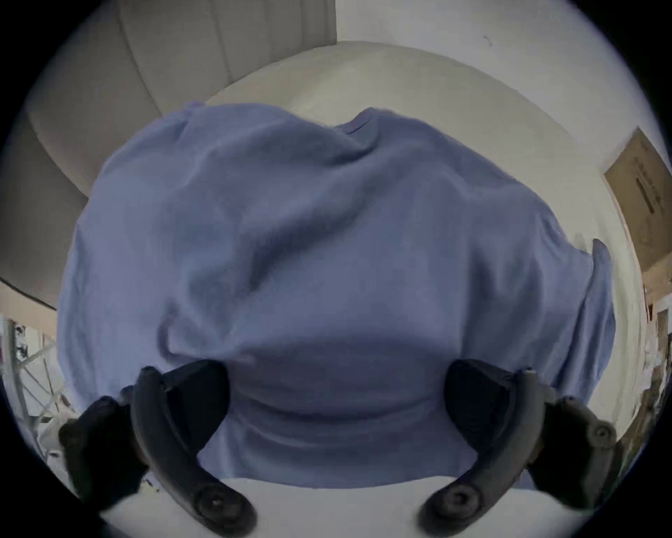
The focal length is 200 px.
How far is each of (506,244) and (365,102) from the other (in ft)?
0.590

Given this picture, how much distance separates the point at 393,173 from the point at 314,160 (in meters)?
0.044

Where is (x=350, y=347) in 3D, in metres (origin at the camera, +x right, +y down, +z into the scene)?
(0.006, 0.032, 0.079)

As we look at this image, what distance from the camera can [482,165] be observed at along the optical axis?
0.106m

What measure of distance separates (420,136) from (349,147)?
0.174 ft

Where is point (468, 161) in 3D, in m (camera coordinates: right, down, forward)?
(0.093, -0.077, 0.107)

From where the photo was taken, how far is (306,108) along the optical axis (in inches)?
5.97

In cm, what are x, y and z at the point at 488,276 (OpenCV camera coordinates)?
(8.0, 0.3, 8.5)

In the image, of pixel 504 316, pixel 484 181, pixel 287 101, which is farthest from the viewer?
pixel 287 101

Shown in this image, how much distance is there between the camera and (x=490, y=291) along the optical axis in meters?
0.084

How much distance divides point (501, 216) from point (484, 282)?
4.8 cm

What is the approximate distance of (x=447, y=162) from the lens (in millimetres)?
105

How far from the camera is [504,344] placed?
7.8 centimetres

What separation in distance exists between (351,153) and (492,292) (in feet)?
0.358

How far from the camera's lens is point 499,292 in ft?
0.270

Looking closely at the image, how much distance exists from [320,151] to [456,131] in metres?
0.145

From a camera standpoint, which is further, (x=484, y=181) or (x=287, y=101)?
(x=287, y=101)

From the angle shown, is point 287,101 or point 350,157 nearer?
point 350,157

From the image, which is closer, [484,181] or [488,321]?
[488,321]

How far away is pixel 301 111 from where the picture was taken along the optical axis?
0.150 metres

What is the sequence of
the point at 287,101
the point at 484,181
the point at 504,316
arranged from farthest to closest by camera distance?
the point at 287,101 → the point at 484,181 → the point at 504,316

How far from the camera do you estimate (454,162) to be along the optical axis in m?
0.106

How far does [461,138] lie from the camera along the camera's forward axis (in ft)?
0.438
